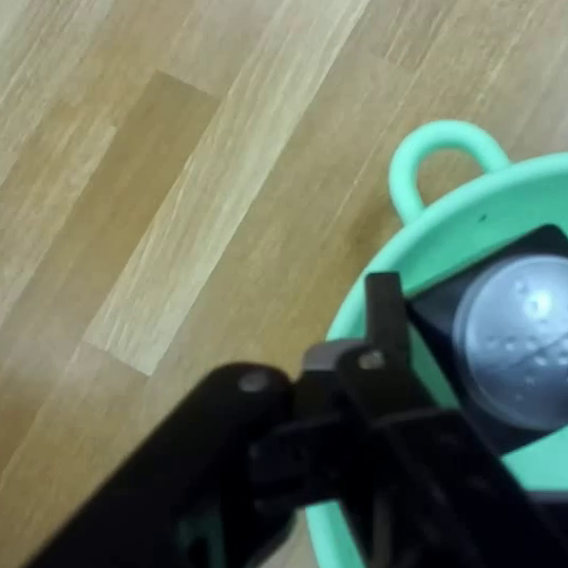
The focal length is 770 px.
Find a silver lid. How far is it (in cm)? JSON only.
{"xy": [538, 327], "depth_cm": 14.0}
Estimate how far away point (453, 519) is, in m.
0.083
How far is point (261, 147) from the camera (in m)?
0.265
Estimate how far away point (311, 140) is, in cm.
26.4
